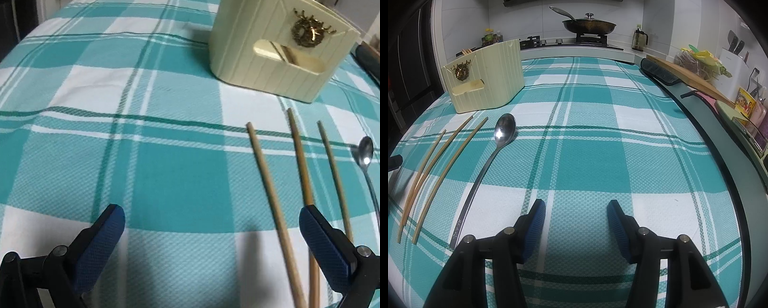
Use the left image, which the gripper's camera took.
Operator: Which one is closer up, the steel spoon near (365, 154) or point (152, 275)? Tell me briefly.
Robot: The nearer one is point (152, 275).
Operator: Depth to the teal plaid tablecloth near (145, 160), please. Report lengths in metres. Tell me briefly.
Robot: It's 0.157 metres away.
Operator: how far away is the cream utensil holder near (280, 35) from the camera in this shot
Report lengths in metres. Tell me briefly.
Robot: The depth is 0.170 metres.
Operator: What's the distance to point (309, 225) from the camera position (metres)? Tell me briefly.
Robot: I'd estimate 0.091 metres.
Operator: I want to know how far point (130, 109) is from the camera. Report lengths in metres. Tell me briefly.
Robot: Depth: 0.182 metres.
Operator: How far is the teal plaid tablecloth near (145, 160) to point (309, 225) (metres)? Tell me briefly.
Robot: It's about 0.121 metres.
